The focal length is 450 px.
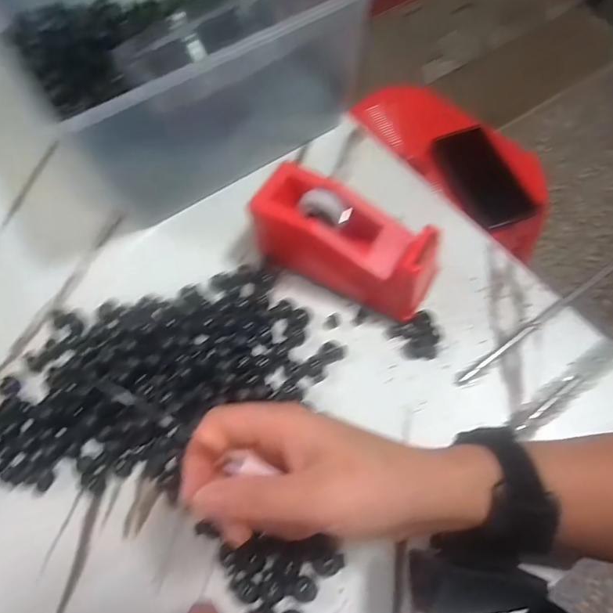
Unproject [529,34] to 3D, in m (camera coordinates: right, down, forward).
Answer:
(0.734, -0.892, 1.483)

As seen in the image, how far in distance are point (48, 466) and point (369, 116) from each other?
0.55 metres

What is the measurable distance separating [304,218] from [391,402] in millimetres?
156

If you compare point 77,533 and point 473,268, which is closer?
point 77,533

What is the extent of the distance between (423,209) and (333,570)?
0.986 ft

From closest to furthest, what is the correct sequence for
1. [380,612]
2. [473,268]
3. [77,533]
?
1. [380,612]
2. [77,533]
3. [473,268]

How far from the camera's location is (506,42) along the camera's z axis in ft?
4.63

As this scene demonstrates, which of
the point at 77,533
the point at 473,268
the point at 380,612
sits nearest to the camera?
the point at 380,612

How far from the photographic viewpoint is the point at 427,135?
0.63 metres

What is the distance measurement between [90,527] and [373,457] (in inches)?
9.01

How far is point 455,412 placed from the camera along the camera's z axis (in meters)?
0.33

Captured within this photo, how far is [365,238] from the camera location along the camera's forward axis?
0.36 metres

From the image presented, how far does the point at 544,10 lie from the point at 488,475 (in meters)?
1.75

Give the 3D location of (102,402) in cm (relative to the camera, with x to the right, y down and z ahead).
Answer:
(-15.1, 7.1, 33.5)

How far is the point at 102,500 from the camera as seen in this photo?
0.32 m

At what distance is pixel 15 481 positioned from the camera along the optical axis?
0.33 meters

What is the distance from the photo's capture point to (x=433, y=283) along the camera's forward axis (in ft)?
1.23

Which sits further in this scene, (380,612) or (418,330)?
(418,330)

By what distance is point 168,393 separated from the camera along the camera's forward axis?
33.5 centimetres

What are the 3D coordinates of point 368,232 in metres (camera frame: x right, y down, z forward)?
(0.049, -0.058, 0.355)

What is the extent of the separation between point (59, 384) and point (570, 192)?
1.45m

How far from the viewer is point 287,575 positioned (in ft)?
0.94
